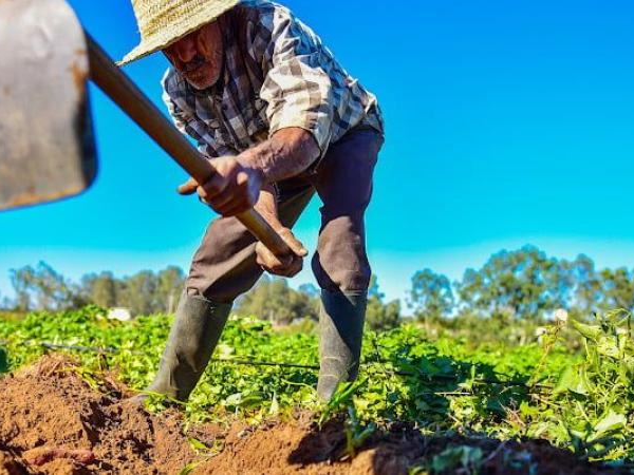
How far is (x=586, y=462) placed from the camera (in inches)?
65.2

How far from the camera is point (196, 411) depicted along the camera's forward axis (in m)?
3.06

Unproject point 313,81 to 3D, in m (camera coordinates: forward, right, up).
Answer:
(2.42, -0.01, 0.52)

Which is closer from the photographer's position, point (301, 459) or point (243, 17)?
point (301, 459)

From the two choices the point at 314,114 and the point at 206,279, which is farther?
the point at 206,279

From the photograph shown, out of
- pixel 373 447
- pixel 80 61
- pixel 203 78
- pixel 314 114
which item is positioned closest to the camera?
pixel 80 61

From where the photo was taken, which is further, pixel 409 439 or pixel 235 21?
pixel 235 21

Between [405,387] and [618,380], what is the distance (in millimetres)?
792

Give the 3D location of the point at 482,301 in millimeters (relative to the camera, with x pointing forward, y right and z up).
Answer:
(15984, 3681, -1423)

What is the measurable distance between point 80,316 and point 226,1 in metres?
7.04

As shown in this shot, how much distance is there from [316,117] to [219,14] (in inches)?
19.5

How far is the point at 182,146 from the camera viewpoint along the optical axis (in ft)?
5.74

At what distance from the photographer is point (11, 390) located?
276cm

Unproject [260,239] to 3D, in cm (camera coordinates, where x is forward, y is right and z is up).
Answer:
(231, -18, -1)

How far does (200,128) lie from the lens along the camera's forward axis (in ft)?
10.4

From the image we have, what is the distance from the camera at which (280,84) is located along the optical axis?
2.45m

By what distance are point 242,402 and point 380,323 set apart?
12470 millimetres

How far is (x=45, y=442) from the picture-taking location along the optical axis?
7.82 feet

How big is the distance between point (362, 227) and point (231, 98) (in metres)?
0.73

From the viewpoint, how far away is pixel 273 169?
7.08 ft

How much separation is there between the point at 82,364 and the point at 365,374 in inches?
69.1

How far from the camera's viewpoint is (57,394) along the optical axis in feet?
9.14

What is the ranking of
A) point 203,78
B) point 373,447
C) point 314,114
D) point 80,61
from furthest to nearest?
point 203,78, point 314,114, point 373,447, point 80,61
